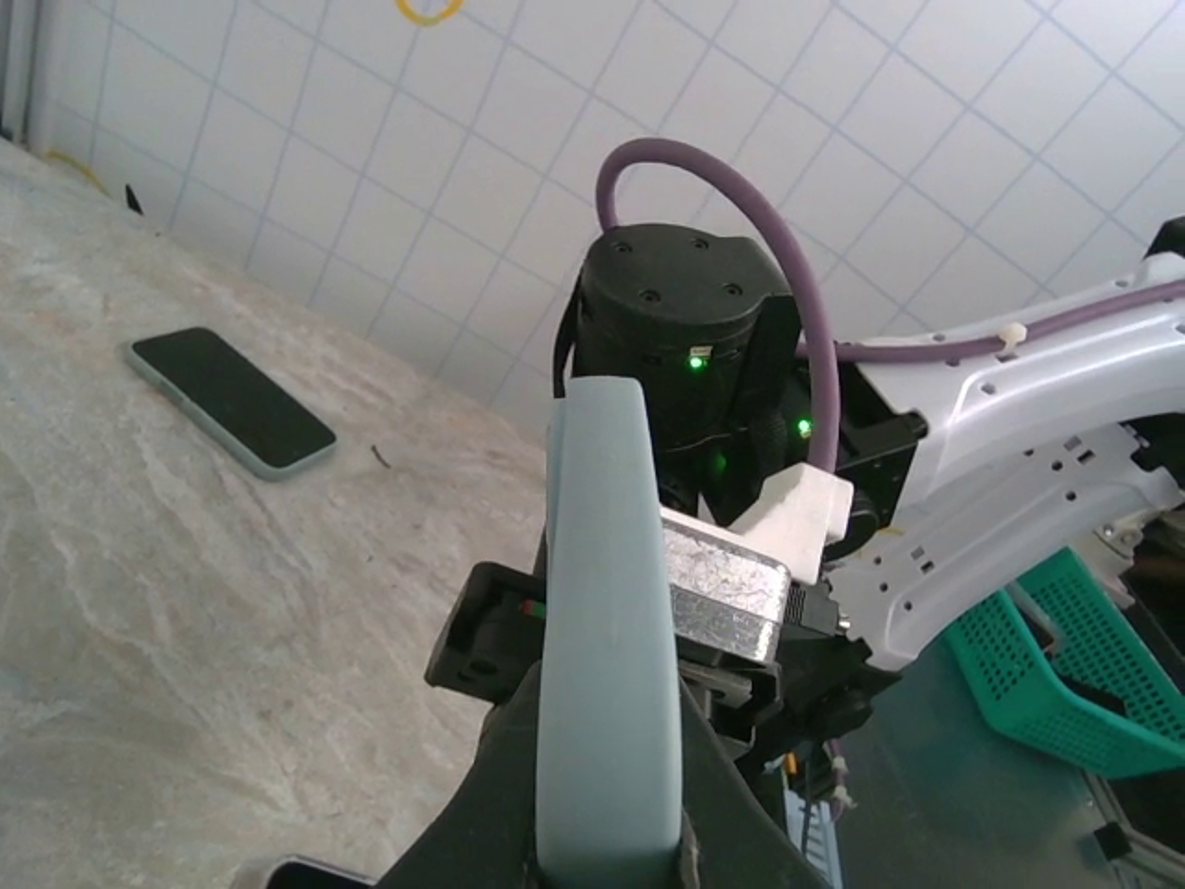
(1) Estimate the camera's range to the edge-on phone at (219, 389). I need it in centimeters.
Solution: About 52.3 centimeters.
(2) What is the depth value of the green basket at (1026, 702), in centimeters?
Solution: About 71.8 centimeters.
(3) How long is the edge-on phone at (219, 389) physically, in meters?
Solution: About 0.148 meters.
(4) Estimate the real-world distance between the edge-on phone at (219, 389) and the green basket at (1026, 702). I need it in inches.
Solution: About 31.1 inches.
